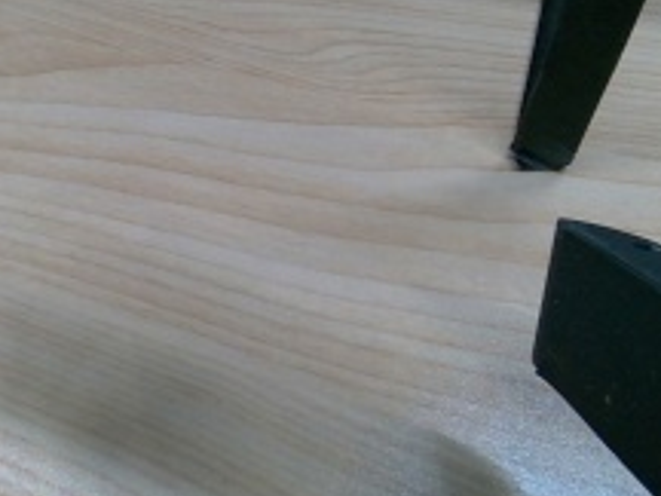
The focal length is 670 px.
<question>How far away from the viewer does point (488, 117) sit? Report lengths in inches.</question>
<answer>7.3 inches.</answer>
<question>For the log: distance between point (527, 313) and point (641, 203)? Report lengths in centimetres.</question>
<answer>4.4 centimetres.</answer>
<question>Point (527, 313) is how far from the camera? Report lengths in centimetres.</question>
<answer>14.7 centimetres.</answer>
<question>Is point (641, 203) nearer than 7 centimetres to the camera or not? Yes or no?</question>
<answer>No.</answer>
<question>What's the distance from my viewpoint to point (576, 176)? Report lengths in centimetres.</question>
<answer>17.2 centimetres.</answer>
